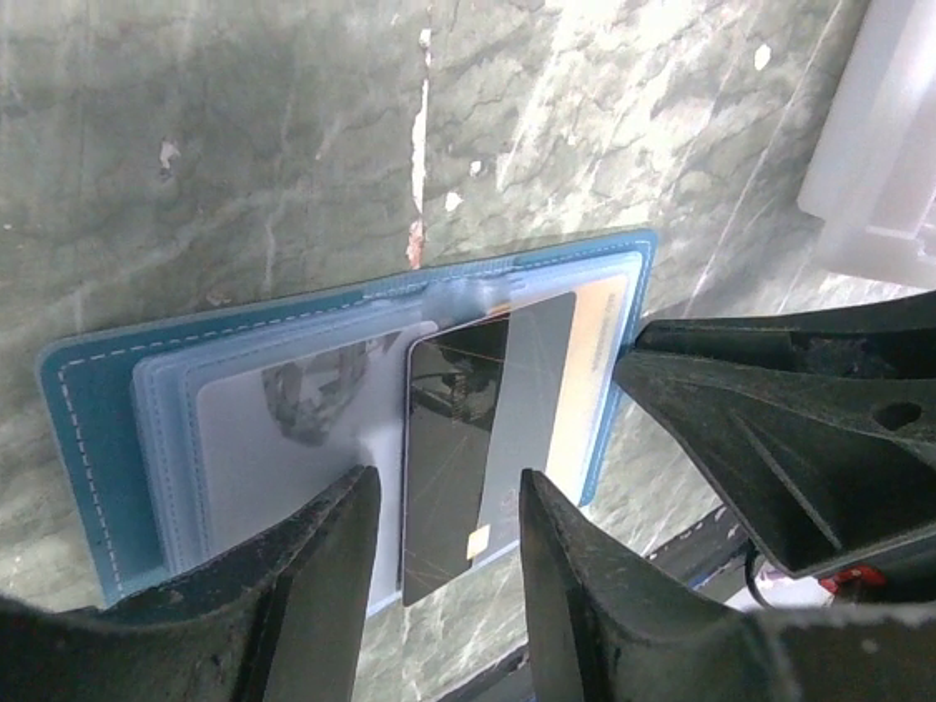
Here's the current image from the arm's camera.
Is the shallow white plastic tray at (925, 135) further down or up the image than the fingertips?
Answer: up
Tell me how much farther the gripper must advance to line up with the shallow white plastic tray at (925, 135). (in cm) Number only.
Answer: 10.0
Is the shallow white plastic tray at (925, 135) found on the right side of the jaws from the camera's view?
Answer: yes
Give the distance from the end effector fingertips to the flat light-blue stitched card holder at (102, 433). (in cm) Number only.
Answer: 7.7
